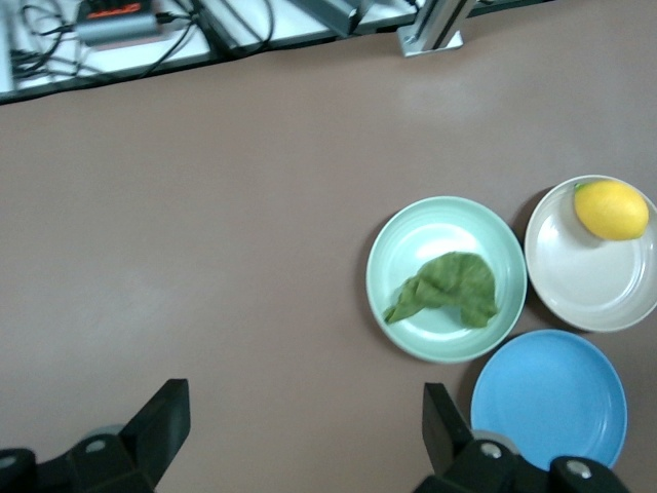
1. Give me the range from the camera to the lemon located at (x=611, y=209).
about 46.7 cm
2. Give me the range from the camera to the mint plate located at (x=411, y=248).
about 49.5 cm
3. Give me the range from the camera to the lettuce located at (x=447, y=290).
about 48.3 cm
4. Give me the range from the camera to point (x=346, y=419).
about 47.6 cm
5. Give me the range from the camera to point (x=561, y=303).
about 50.2 cm
